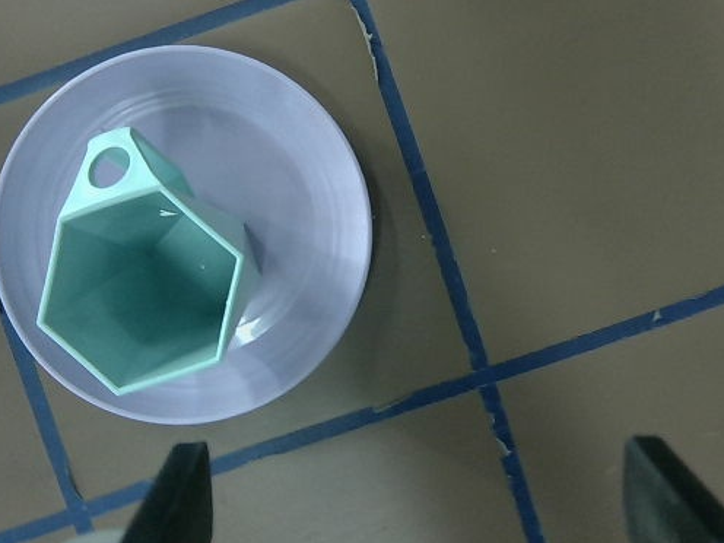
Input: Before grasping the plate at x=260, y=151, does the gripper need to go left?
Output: yep
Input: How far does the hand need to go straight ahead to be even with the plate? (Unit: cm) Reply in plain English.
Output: In the pointing direction, the distance still to close between the jaws and the plate is 22.2 cm.
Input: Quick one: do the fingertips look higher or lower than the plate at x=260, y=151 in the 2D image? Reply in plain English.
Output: The fingertips are lower in the 2D image.
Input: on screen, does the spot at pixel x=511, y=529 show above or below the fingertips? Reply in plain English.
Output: The spot at pixel x=511, y=529 appears below the fingertips in the picture.
